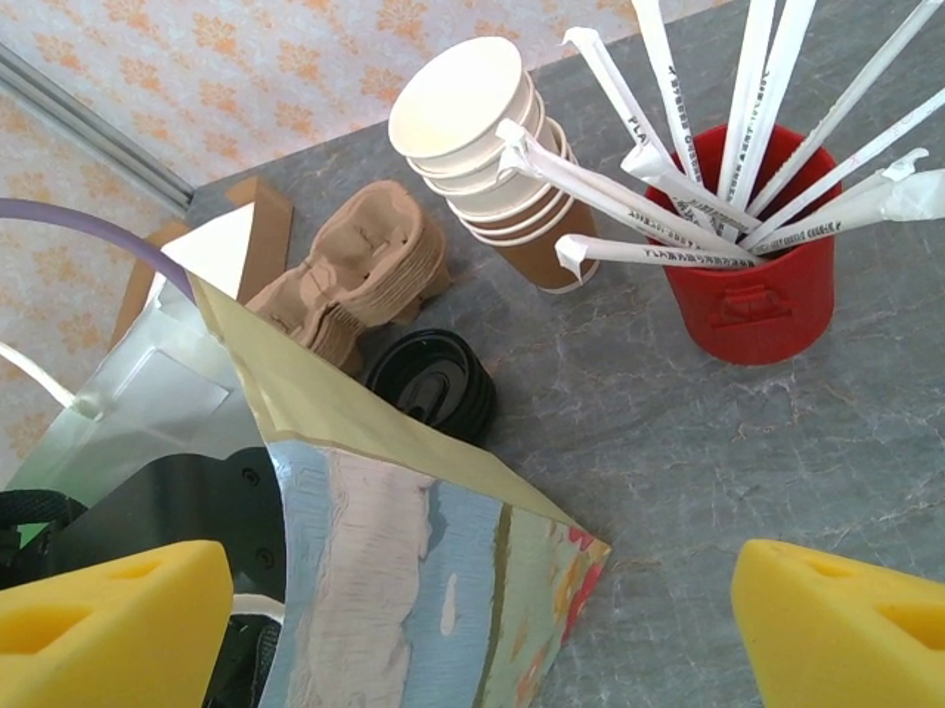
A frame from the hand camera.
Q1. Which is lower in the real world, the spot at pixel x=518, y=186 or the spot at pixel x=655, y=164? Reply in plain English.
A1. It's the spot at pixel x=518, y=186.

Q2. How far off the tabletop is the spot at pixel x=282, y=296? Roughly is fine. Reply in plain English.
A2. Its height is 74 millimeters.

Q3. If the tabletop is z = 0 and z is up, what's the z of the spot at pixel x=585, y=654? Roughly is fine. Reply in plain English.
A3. Its height is 0 millimeters.

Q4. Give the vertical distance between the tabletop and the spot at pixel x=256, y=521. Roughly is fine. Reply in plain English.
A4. Its height is 252 millimeters.

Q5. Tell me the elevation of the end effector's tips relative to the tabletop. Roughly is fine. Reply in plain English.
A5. The tips are 285 millimeters up.

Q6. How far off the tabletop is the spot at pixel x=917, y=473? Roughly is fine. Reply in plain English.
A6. It's 0 millimeters up.

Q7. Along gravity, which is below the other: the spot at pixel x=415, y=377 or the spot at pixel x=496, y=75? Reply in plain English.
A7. The spot at pixel x=415, y=377 is lower.

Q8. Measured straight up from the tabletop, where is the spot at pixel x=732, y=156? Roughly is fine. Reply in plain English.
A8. It's 106 millimeters up.

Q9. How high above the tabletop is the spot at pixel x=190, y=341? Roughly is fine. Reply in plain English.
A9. It's 248 millimeters up.

